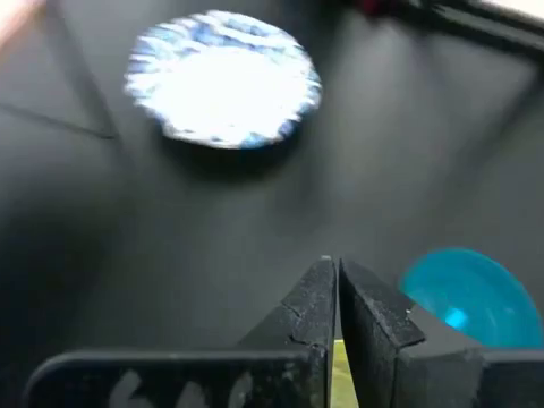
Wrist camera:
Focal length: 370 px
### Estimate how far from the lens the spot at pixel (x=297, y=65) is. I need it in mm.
about 423mm

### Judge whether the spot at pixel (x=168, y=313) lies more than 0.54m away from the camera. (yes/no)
no

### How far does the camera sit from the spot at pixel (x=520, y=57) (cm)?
about 53.7cm

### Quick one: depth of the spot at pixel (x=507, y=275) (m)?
about 0.317m

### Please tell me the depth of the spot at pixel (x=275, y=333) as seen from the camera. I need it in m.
about 0.062m

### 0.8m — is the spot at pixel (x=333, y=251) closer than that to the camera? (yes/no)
yes

